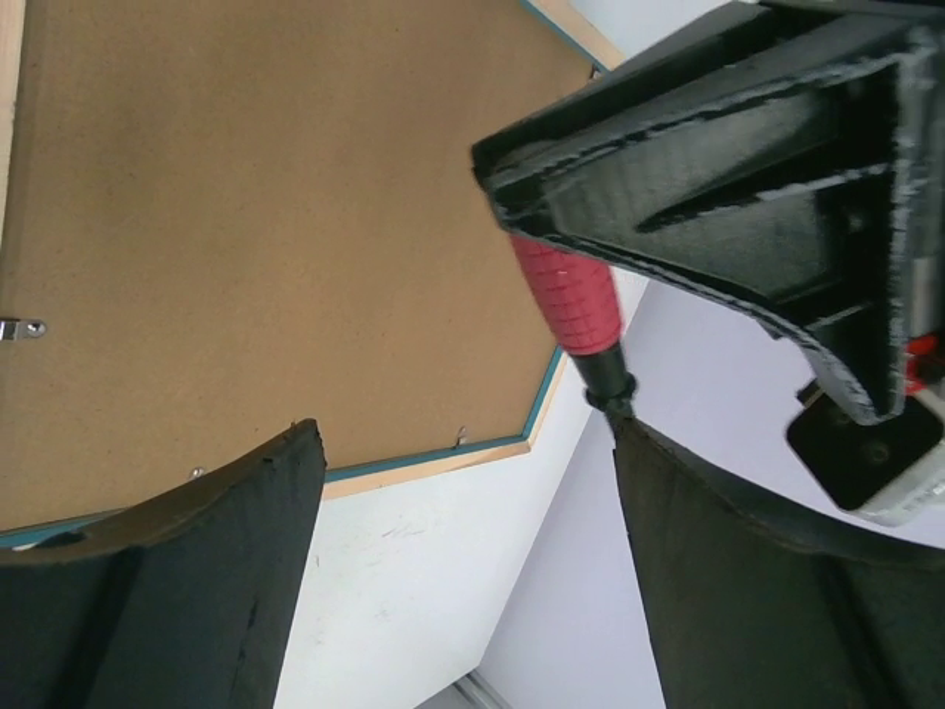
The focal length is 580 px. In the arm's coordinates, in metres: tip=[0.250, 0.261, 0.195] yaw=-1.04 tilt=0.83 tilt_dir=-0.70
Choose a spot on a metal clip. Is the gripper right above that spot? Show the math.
Metal clip: at (15, 331)
Where the gripper would land: (180, 237)
Gap right in the picture ~ -0.069 m
Gap up in the picture ~ -0.015 m
Picture right, in the arm's axes = (cos(yaw), sin(yaw)) = (cos(-1.04), sin(-1.04)) = (0.506, -0.862)
Picture up, in the arm's axes = (-sin(yaw), cos(yaw)) = (0.862, 0.506)
Move = gap right * picture right + gap up * picture up = -0.069 * (0.506, -0.862) + (-0.015) * (0.862, 0.506) = (-0.048, 0.052) m
New position = tip + move = (0.250, 0.261) + (-0.048, 0.052) = (0.202, 0.313) m
Length of the move = sqrt((-0.048)**2 + 0.052**2) = 0.071 m
Lined up (within 0.02 m)? 0.071 >= 0.02, so no
